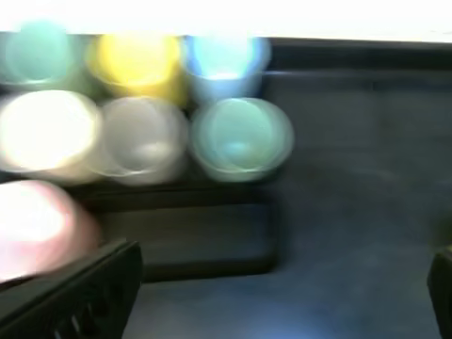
Approach-axis distance from fingertips to the pink cup @ 23,231, please. [cm]
11.0 cm.
What is the lateral distance, with direction, from the gripper tips to the pink cup @ 23,231, in cm?
20.5 cm left.
From the wrist camera view, how far is the black rack @ 192,234 from the fingertips, in cm?
25.7 cm.
